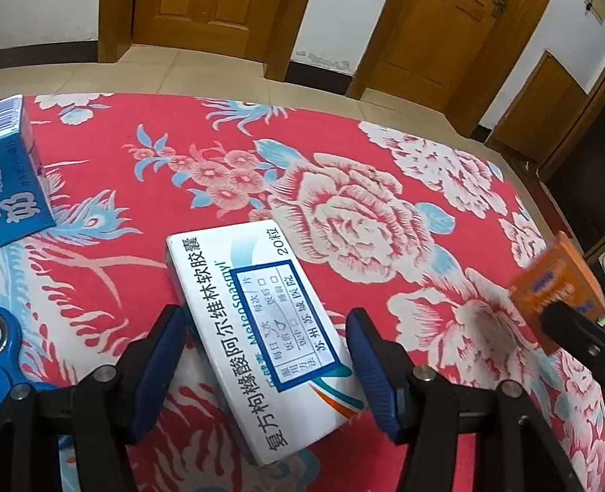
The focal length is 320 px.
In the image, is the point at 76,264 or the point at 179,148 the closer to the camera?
the point at 76,264

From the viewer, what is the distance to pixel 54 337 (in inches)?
3.97

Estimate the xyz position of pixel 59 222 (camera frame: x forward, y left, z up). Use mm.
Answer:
(131, 128, 11)

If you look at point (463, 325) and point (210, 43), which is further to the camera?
point (210, 43)

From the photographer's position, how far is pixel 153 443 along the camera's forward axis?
0.095m

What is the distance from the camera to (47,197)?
4.78 inches

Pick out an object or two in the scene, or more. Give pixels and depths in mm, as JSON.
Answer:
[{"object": "white medicine box", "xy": [257, 331], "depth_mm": 104}]

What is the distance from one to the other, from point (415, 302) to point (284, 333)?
0.100m

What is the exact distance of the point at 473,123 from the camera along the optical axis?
1795mm

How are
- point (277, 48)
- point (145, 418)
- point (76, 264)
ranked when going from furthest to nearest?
1. point (277, 48)
2. point (76, 264)
3. point (145, 418)

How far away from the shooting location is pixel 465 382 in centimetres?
15.4

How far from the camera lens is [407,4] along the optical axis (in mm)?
1297

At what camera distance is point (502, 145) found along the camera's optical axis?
6.370ft

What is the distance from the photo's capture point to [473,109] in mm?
1732

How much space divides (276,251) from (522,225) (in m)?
0.300

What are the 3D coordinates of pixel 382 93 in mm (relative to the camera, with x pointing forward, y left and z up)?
(1791, -529, 951)

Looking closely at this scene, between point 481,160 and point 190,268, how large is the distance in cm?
36.9

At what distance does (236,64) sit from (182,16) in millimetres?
421
